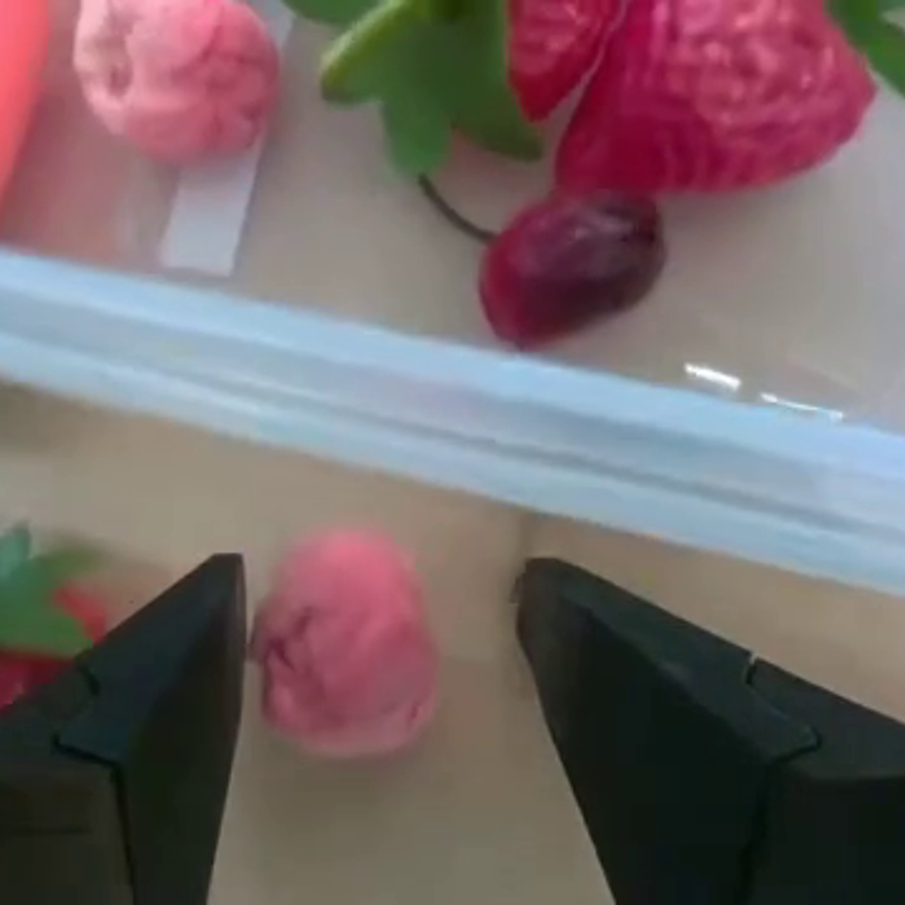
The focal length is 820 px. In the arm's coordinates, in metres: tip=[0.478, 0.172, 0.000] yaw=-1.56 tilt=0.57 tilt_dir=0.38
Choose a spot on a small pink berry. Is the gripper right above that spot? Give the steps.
Small pink berry: pixel (348, 642)
Spot straight below the gripper: (411, 593)
Gap right in the image ≈ -0.007 m
Gap up in the image ≈ -0.006 m
Image right, in the arm's axes = (cos(yaw), sin(yaw)) = (cos(-1.56), sin(-1.56)) = (0.011, -1.000)
Image up, in the arm's axes = (-sin(yaw), cos(yaw)) = (1.000, 0.011)
Move = gap right · image right + gap up · image up = -0.007 · (0.011, -1.000) + (-0.006) · (1.000, 0.011) = (-0.006, 0.007) m
New position = tip + move = (0.478, 0.172) + (-0.006, 0.007) = (0.472, 0.179) m
Distance to move = √((-0.006)² + 0.007²) = 0.009 m
Lined up (within 0.02 m)? 0.009 < 0.02, so yes
